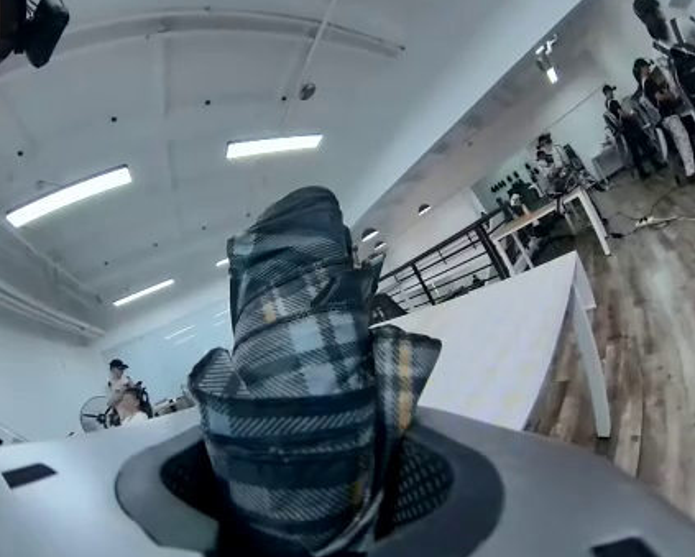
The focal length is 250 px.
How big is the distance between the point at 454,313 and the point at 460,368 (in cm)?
46.2

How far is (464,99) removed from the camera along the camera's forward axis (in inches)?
106.65

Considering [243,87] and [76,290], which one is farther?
[76,290]

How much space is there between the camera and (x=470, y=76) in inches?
98.47

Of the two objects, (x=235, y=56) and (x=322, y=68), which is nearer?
(x=235, y=56)

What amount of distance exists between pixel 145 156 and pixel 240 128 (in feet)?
4.721

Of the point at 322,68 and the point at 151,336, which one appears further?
the point at 151,336

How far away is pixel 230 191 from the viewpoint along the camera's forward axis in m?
4.336

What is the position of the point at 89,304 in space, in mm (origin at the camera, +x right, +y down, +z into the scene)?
(-6574, 702, 4325)

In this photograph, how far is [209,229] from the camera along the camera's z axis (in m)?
5.090

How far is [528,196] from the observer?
3118mm

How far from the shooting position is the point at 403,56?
289.2 centimetres

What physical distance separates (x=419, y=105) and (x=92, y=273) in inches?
274.42

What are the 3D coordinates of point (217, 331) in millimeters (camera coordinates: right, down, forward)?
(-3145, 1311, 5452)

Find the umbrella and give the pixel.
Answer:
(301,377)

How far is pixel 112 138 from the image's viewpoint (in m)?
1.926

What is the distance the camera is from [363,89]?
3.544 metres

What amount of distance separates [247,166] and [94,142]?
8.183 ft
